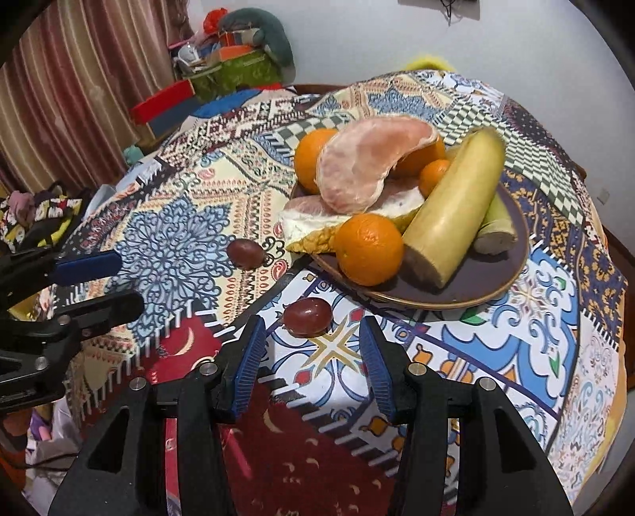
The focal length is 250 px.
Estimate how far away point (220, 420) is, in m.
0.064
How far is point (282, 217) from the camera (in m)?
0.159
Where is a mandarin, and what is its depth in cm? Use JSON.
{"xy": [369, 244], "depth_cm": 11.4}
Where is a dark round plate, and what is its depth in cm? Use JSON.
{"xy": [481, 278], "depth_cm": 12.5}
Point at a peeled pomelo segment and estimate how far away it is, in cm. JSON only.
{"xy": [356, 162], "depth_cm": 13.8}
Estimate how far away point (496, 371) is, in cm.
9.8
